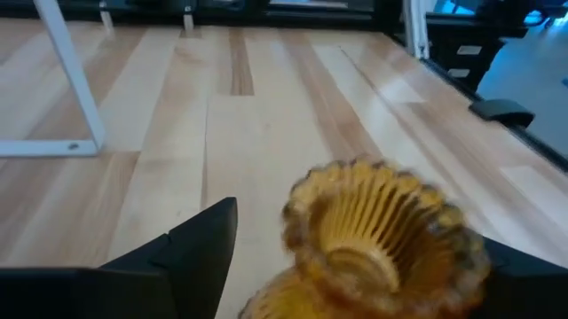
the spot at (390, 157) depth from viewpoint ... 23.2 centimeters
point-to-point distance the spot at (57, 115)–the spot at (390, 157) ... 27.7 centimeters
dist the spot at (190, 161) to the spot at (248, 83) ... 13.6 centimeters
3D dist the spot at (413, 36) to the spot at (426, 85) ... 12.3 centimeters
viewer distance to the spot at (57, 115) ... 23.6 centimeters
